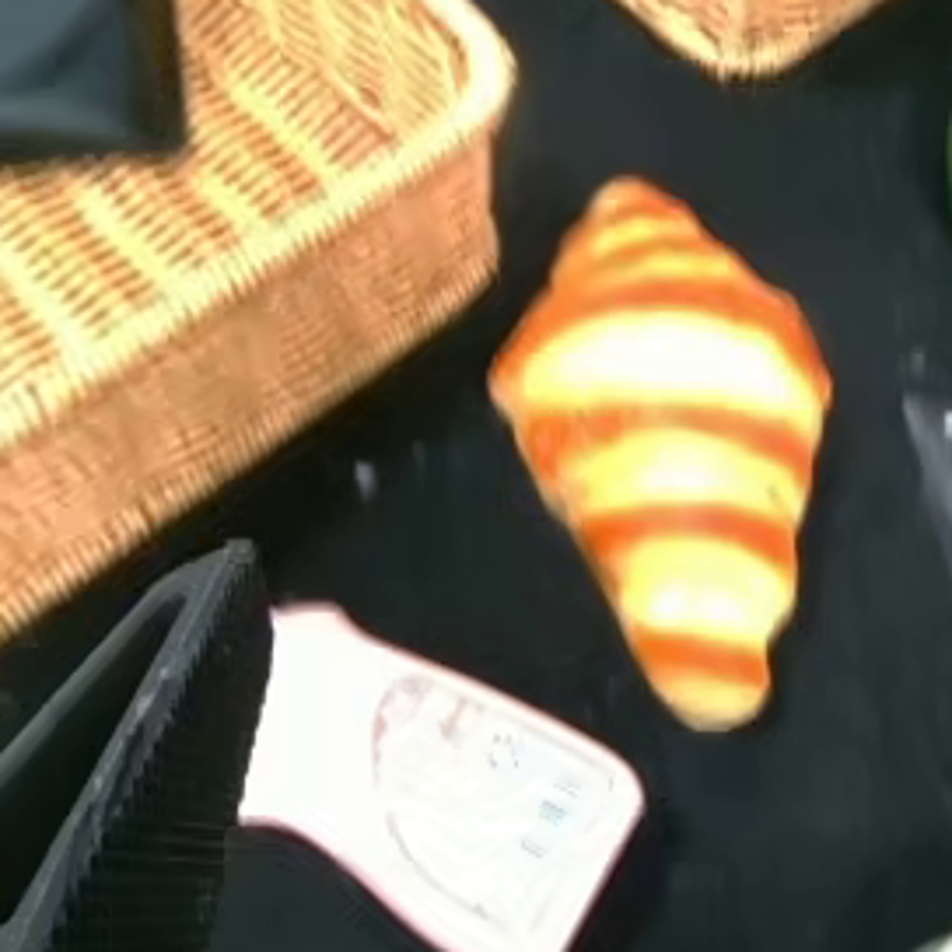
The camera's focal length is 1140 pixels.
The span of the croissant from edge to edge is 77 mm.
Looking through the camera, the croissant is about 266 mm away.
